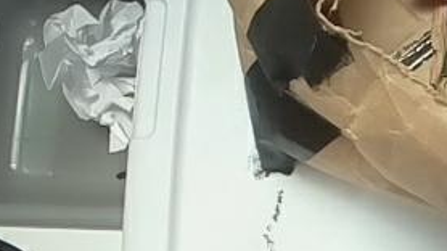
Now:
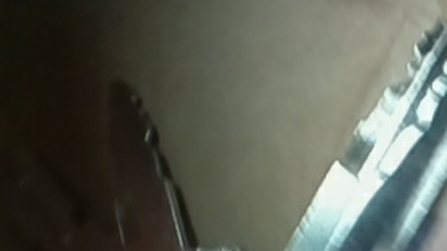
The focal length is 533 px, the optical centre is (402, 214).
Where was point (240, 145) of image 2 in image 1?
[370, 38]
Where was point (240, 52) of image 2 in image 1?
[378, 15]
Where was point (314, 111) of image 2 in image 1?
[392, 38]
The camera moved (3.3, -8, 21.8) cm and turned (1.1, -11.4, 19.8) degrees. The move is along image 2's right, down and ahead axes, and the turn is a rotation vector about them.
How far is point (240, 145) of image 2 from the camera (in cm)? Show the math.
In image 1: (370, 38)
Lens distortion: small
With the camera's turn undone = (370, 38) rotated by (-1.1, 11.4, -19.8) degrees = (418, 53)
Parallax in x = 418 - 240 = 178 px
Pixels from centre = 418 - 402 = 16 px
Depth = (focal length · move right - pixels from centre · move ahead) / parallax = (533 · 3.3 - 16 · 21.8) / 178 = (1758.9 - 348.8) / 178 = 1410.1 / 178 = 7.9 cm
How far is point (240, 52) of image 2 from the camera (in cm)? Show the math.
In image 1: (378, 15)
Lens distortion: small
With the camera's turn undone = (378, 15) rotated by (-1.1, 11.4, -19.8) degrees = (418, 28)
Parallax in x = 418 - 240 = 178 px
Pixels from centre = 418 - 402 = 16 px
Depth = (focal length · move right - pixels from centre · move ahead) / parallax = (533 · 3.3 - 16 · 21.8) / 178 = (1758.9 - 348.8) / 178 = 1410.1 / 178 = 7.9 cm
